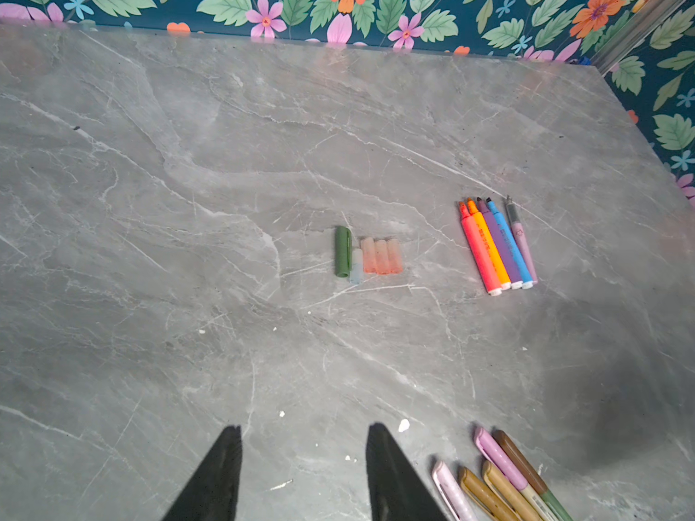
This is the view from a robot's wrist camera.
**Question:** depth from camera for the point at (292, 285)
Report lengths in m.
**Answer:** 0.328 metres

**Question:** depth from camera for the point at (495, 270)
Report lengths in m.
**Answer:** 0.405 metres

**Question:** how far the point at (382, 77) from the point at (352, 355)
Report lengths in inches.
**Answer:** 16.4 inches

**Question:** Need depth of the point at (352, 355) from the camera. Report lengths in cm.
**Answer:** 31.9 centimetres

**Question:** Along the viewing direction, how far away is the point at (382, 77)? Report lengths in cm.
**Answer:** 51.2 centimetres

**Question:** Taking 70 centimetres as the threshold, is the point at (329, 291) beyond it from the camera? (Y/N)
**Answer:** N

